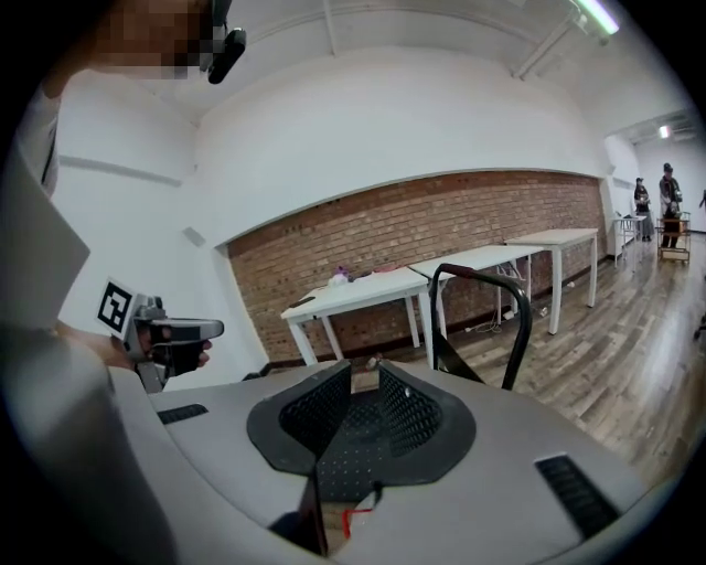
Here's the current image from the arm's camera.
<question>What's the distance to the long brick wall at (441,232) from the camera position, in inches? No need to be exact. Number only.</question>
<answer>50</answer>
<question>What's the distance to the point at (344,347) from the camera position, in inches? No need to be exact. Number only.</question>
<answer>60</answer>
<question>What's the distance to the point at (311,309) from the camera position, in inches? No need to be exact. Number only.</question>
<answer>33</answer>
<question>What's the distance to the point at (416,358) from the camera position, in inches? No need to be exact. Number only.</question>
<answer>51</answer>
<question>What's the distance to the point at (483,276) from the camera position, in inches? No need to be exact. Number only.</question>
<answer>15</answer>
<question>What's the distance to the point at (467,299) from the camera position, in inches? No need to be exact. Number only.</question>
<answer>54</answer>
